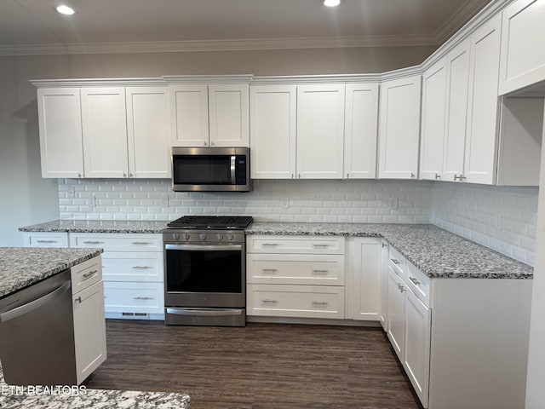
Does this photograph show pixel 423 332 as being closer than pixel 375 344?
Yes

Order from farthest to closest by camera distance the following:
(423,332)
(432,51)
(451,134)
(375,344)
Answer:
1. (432,51)
2. (375,344)
3. (451,134)
4. (423,332)

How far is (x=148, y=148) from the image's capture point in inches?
140

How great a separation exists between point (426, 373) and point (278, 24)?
310 centimetres

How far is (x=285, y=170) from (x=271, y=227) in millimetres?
607

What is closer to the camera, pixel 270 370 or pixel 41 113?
pixel 270 370

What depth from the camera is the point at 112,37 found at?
358 centimetres

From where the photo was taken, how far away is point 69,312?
2.06 meters

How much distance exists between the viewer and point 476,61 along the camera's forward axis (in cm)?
207

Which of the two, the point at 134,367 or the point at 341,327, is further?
the point at 341,327

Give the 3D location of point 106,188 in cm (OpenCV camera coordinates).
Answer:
(-193, -18, 392)

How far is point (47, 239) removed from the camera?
339 cm

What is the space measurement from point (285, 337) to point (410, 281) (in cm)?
132

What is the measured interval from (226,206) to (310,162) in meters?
1.09

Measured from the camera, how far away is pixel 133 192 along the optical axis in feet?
12.8

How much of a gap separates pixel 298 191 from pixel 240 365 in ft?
6.16

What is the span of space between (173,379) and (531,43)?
2916mm

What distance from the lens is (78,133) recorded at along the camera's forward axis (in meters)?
3.56

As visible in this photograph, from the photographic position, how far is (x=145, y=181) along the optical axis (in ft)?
12.7

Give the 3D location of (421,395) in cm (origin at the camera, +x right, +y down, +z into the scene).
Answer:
(90, 116, 204)

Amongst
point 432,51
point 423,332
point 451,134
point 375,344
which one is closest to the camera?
point 423,332

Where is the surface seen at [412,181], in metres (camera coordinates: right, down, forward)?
(1.51, -0.25, 3.63)

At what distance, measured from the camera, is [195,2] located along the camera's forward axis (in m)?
2.80
